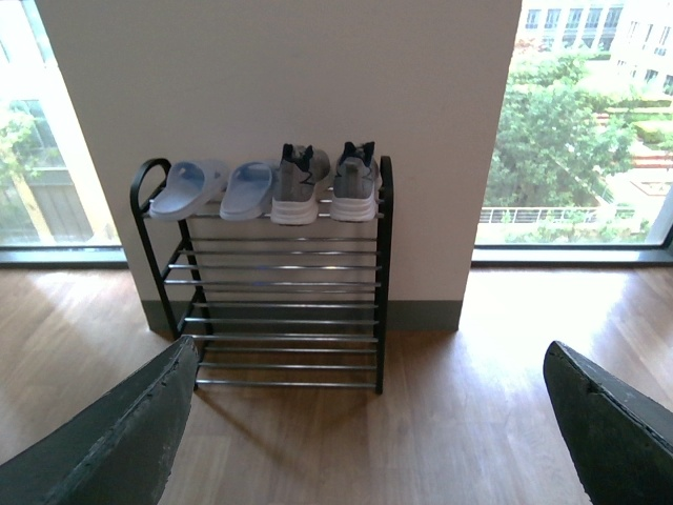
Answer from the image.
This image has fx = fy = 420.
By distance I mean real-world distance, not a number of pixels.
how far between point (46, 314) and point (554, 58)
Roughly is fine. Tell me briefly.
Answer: Point (46, 314) and point (554, 58) sit about 1.7 m from each other.
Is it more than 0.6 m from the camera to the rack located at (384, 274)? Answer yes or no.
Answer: Yes
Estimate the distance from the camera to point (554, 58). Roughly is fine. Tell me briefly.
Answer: Point (554, 58) sits 1.2 m from the camera.
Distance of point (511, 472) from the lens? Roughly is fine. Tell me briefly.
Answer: Point (511, 472) has a depth from the camera of 0.9 m.
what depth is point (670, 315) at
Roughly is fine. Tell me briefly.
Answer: Measured from the camera, point (670, 315) is 1.3 m away.
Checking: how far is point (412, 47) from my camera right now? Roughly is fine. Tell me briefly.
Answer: Point (412, 47) has a depth from the camera of 0.8 m.
